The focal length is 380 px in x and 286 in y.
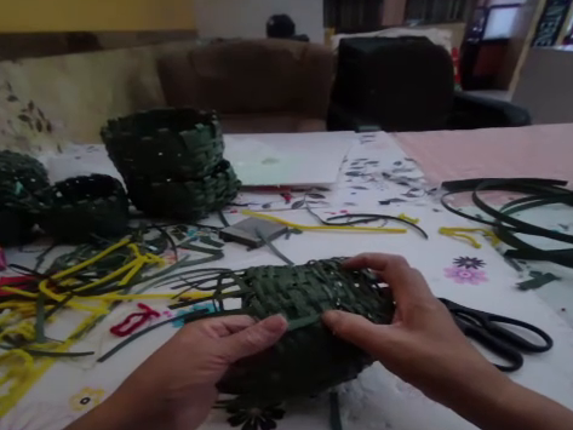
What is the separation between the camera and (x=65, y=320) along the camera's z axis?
42.8 centimetres

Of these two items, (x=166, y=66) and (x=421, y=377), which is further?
(x=166, y=66)

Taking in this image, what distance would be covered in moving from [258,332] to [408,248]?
378 mm

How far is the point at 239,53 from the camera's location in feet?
5.41

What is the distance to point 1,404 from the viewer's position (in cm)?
31.9

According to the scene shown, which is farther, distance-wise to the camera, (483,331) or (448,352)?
(483,331)

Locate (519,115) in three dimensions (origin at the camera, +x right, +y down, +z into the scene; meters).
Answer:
(0.926, -0.505, 1.625)

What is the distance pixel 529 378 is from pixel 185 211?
56.6 centimetres

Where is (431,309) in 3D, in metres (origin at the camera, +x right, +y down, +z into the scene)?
(0.095, 0.081, 0.233)

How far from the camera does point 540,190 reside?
73.7 centimetres

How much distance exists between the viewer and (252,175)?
834 millimetres

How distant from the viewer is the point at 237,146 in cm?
104.6

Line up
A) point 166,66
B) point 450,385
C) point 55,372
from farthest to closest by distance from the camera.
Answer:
point 166,66, point 55,372, point 450,385

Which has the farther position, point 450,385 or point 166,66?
point 166,66

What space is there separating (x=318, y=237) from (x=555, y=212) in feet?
1.35

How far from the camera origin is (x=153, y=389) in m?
0.20

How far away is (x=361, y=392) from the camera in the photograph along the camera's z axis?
30.9 cm

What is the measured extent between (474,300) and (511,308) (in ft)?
0.13

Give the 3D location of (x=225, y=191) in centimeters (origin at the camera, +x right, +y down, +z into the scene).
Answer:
(-10.6, -5.1, 69.6)

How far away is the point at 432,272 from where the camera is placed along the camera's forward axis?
0.48m

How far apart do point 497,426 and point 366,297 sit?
0.434 feet

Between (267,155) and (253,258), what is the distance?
1.661 ft

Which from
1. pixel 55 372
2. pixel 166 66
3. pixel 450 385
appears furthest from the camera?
pixel 166 66
